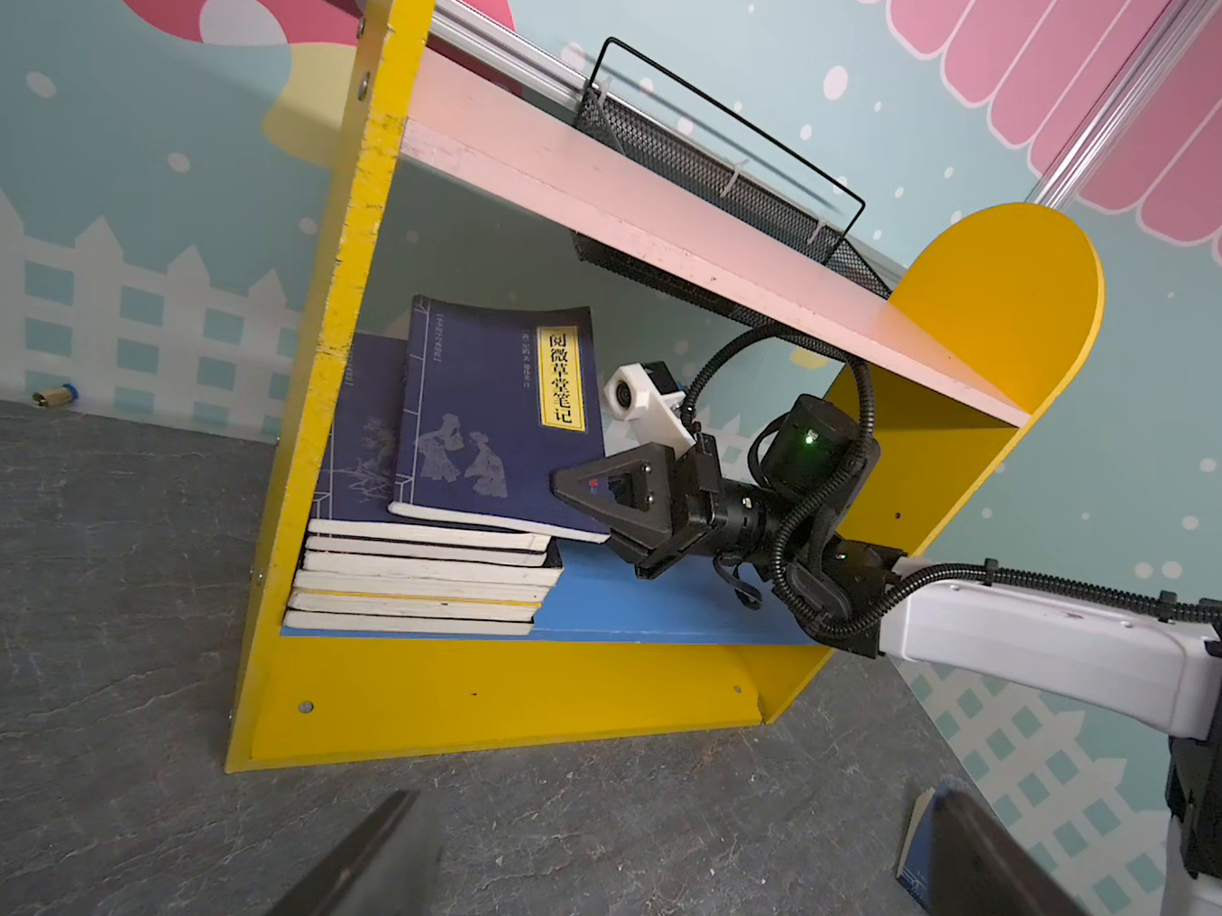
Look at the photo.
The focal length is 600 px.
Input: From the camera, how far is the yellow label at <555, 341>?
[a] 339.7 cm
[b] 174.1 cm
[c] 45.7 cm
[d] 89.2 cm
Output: c
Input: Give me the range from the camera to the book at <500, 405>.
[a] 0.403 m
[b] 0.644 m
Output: a
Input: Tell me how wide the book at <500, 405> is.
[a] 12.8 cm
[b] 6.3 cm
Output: a
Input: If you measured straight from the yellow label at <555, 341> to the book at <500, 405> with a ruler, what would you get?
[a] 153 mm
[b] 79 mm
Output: b
